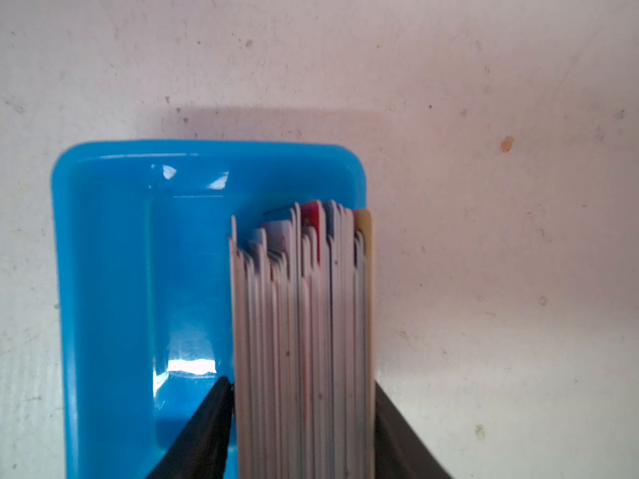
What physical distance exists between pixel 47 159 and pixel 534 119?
0.750 feet

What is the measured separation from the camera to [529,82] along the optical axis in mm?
144

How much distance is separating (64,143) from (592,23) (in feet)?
0.84

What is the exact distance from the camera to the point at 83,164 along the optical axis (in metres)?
0.08

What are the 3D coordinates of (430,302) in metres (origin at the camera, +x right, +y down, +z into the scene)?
(0.054, 0.029, 0.139)

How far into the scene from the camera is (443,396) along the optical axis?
14.3cm

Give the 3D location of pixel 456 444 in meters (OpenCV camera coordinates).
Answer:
(0.069, 0.098, 0.146)

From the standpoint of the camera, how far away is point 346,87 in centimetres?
12.7

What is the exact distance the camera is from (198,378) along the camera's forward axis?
116 millimetres

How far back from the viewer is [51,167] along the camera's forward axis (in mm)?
104

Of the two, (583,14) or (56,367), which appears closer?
(56,367)

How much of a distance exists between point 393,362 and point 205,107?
14.4 cm

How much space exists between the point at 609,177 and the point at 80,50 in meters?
0.26

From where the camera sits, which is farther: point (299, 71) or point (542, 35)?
point (542, 35)

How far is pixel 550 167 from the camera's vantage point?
5.84 inches

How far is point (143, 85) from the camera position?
0.360ft

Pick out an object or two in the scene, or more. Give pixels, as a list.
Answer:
- credit cards (304,331)
- blue tray (107,290)
